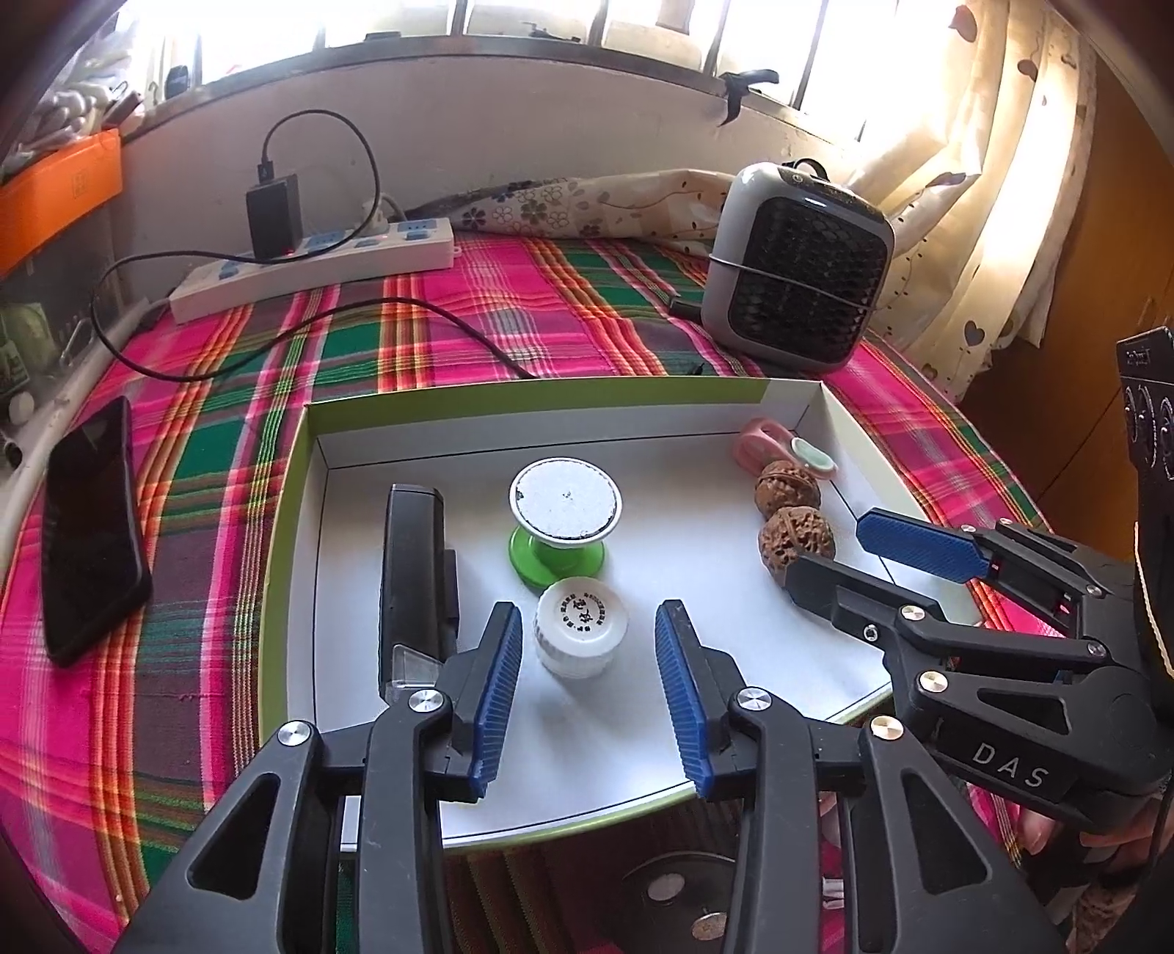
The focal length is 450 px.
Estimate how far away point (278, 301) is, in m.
0.27
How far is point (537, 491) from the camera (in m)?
0.14
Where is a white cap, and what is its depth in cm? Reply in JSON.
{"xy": [580, 635], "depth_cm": 12.3}
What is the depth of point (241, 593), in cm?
12.8
